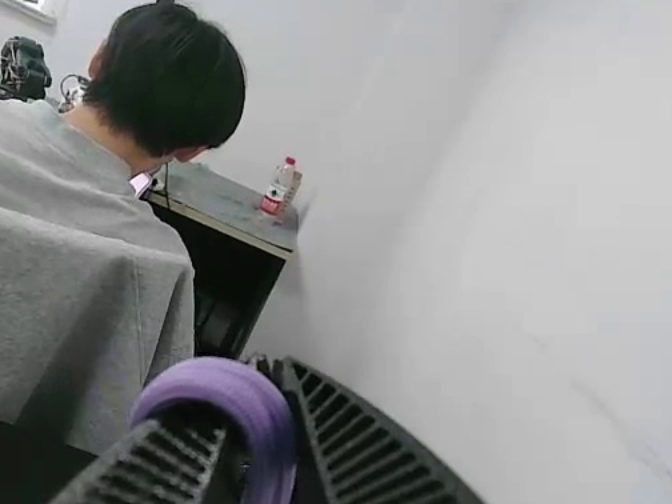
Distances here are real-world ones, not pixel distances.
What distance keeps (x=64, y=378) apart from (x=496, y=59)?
140.3 cm

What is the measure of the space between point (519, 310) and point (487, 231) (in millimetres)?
276

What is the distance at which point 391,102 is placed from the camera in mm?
1977

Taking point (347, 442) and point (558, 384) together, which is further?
point (558, 384)

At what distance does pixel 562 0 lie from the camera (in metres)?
1.42

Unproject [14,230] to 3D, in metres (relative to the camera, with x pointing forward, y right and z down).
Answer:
(0.595, -0.322, -0.022)

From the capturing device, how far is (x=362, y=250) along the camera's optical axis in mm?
1967

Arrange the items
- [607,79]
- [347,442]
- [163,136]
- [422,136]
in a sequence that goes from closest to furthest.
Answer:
[347,442] → [163,136] → [607,79] → [422,136]

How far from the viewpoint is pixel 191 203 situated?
1.68 m

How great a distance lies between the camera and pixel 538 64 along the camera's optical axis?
4.551ft

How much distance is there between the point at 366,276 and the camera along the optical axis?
6.379ft

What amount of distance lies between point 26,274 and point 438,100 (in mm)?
1541

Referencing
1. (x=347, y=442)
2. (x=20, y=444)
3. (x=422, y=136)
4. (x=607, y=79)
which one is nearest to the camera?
(x=347, y=442)

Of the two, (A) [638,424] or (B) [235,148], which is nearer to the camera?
(A) [638,424]

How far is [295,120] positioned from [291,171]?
0.32 metres

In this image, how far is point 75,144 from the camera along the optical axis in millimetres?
703

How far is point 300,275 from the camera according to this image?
2.05 meters

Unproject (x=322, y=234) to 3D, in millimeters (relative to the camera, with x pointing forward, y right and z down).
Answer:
(2024, -47, -60)

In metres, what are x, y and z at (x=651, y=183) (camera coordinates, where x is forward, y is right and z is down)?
(0.852, 0.431, -0.094)

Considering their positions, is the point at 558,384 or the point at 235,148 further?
the point at 235,148

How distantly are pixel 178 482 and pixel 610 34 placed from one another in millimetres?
1253

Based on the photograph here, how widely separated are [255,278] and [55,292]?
4.348 feet

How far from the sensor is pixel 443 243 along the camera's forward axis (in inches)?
57.58
